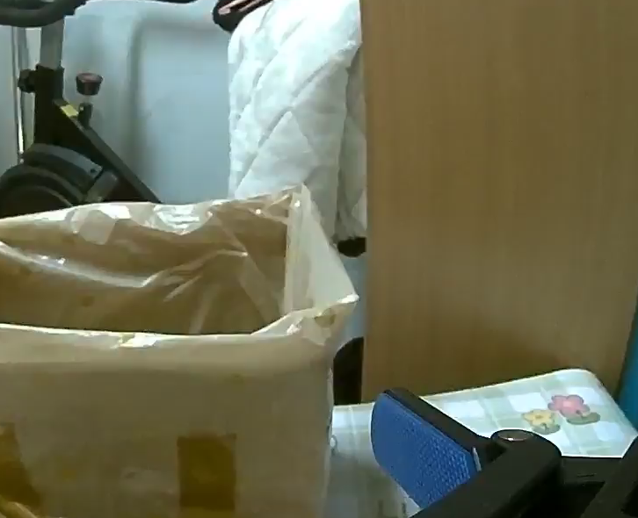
The camera depth at point 464,285 is 71 cm.
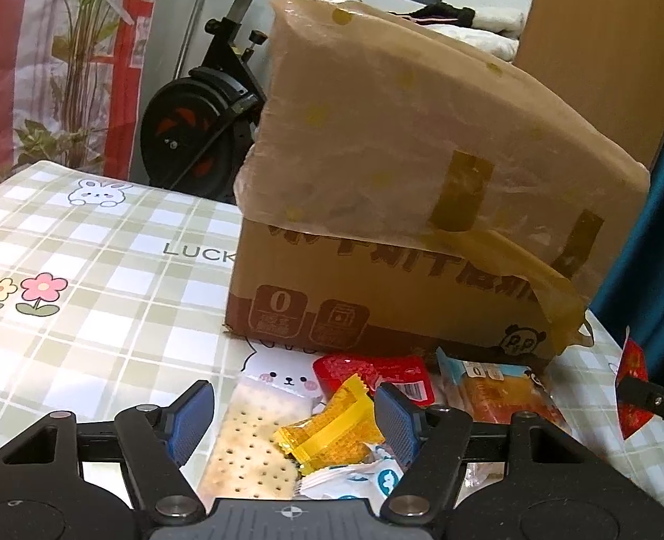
The camera depth at point 541,337 is 30 cm.
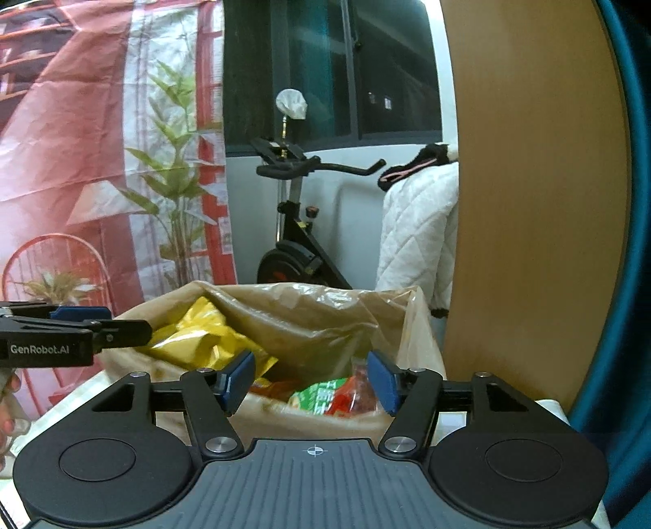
The camera depth at point 504,253 is 43 cm.
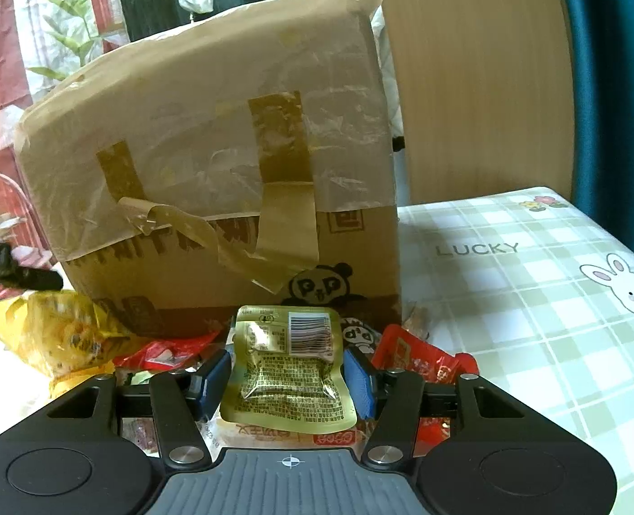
The camera depth at point 5,185 is 63 cm.
